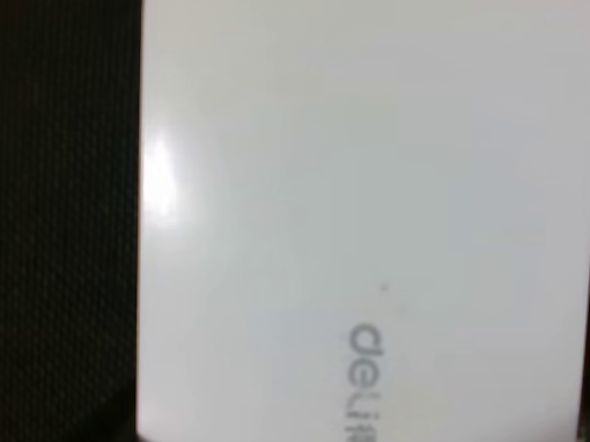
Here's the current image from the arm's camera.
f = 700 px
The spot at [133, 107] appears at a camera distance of 5.5 inches.
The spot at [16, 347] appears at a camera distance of 5.7 inches.
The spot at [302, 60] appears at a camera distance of 3.6 inches.
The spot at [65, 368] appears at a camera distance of 5.7 inches.
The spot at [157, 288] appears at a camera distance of 3.7 inches.
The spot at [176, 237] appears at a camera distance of 3.7 inches.
